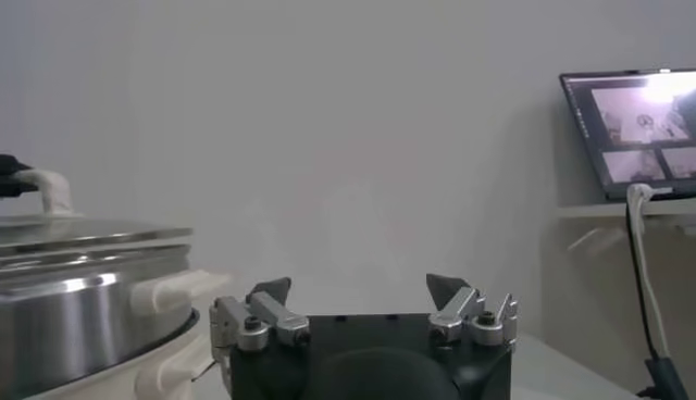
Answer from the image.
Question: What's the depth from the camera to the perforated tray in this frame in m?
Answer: This image doesn't seem to have a perforated tray in it.

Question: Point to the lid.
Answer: (76, 236)

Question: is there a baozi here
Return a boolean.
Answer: false

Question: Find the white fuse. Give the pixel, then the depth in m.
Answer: I don't see any white fuse in this image.

